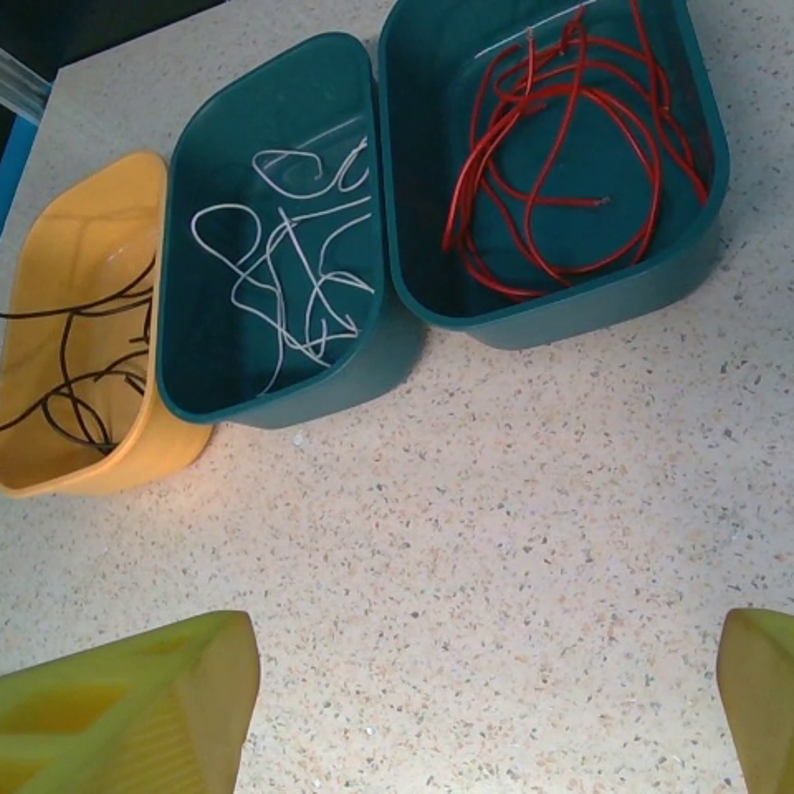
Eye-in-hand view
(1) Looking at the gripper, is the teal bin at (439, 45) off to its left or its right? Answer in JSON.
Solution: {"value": "left"}
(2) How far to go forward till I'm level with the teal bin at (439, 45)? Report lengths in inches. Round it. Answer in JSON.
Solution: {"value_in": 16}
